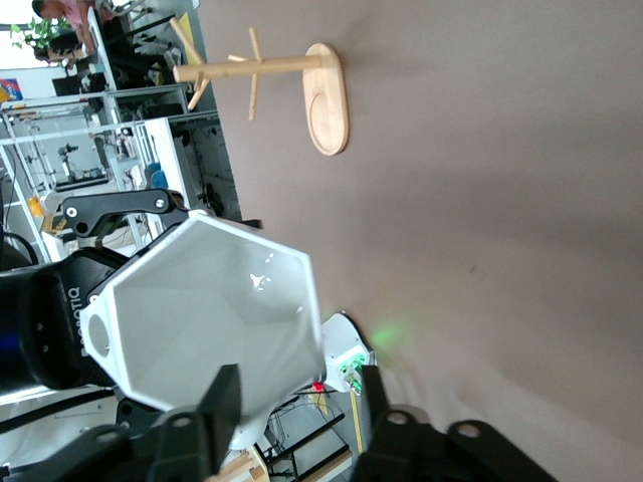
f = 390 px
Which sits further from the lens, pixel (230, 318) or pixel (323, 144)?
pixel (323, 144)
How far is pixel (497, 269) from where the picture was taken?
about 582 mm
Out of pixel (404, 33) and pixel (339, 37), which is closer in?
pixel (404, 33)
What's the depth to pixel (407, 309)?
about 808 mm
